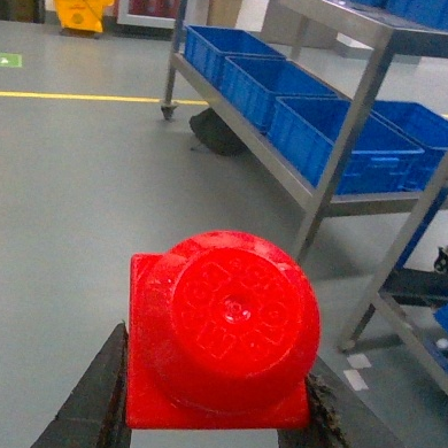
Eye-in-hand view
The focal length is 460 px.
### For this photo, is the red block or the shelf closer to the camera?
That would be the red block.

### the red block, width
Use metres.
My estimate is 0.032 m.

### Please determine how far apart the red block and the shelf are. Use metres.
About 1.470 m.

